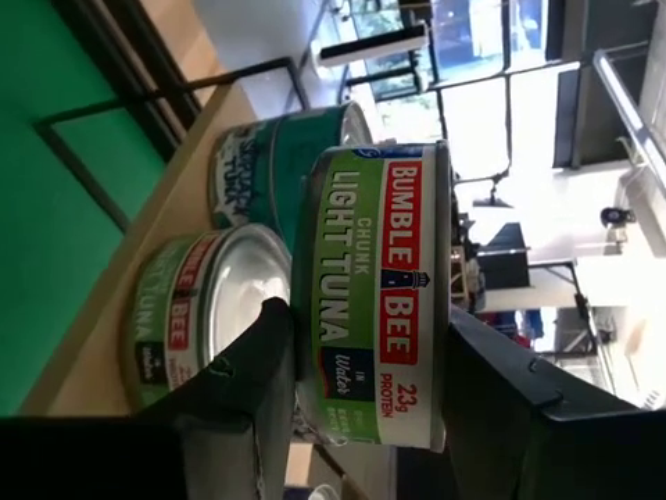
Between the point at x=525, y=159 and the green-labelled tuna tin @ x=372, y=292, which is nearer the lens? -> Looks like the green-labelled tuna tin @ x=372, y=292.
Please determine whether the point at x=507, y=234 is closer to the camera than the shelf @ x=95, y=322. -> No.
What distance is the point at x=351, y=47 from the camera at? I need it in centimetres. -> I'd estimate 346.5cm.
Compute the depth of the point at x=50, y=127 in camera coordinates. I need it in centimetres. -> Close to 29.8cm.
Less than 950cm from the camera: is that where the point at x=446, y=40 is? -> Yes.
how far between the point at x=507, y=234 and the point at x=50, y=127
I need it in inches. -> 196.5in or so.
